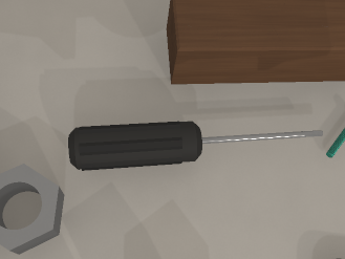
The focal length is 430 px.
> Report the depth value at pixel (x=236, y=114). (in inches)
8.9
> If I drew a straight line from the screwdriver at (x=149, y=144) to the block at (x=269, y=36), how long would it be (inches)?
3.1
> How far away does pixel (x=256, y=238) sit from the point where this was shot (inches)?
7.9
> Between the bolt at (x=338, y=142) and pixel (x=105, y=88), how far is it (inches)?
4.9
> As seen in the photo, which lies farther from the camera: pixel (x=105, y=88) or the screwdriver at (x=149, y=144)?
pixel (x=105, y=88)
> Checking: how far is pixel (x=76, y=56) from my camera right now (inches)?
9.0
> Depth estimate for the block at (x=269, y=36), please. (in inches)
8.0
